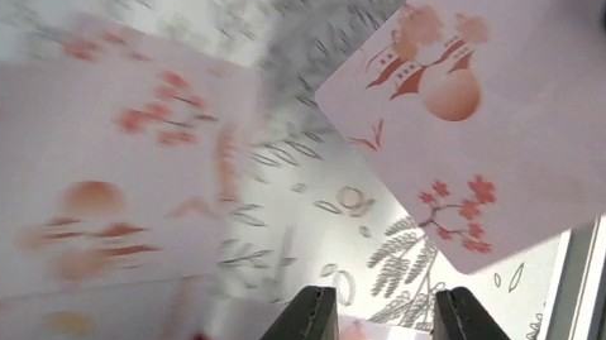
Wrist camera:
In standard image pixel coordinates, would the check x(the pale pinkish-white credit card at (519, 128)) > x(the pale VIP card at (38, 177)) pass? Yes
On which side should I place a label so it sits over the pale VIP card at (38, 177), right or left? Left
